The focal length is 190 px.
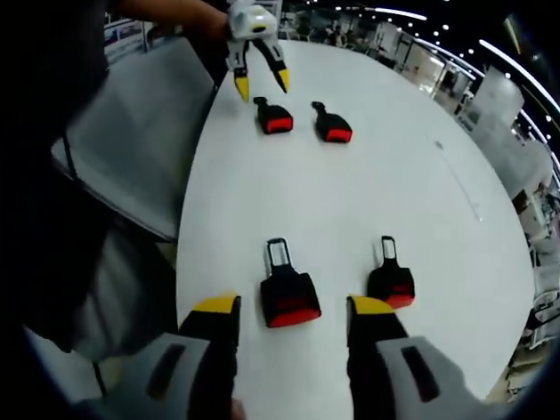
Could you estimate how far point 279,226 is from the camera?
0.689 feet

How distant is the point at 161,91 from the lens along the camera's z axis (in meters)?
0.206

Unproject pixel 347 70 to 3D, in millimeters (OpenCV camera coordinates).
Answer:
(297, -626, 631)

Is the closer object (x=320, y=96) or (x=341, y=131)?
(x=341, y=131)

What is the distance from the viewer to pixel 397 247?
0.205m

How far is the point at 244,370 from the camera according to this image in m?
0.127

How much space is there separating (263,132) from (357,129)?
7.51 inches

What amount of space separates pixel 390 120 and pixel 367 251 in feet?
1.279

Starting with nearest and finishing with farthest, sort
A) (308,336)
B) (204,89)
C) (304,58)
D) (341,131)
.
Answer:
(308,336)
(341,131)
(204,89)
(304,58)

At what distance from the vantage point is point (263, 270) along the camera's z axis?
0.598ft

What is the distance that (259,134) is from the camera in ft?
0.970

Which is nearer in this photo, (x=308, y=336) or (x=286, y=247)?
(x=308, y=336)

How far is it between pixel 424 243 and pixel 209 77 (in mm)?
598

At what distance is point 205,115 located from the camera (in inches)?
14.51

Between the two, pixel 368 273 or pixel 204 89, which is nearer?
pixel 368 273

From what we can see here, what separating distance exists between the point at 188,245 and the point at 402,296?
0.771 ft

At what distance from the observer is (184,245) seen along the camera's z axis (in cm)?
18.8

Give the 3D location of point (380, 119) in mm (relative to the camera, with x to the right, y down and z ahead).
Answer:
(249, -228, 383)

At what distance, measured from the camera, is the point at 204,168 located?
0.816ft

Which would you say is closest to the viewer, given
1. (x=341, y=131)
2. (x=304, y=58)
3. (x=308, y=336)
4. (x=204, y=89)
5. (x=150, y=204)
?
(x=308, y=336)

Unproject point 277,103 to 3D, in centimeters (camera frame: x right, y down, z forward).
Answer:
(-0.7, -23.1, 36.3)

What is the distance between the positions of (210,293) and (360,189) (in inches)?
9.08

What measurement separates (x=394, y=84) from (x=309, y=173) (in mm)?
930
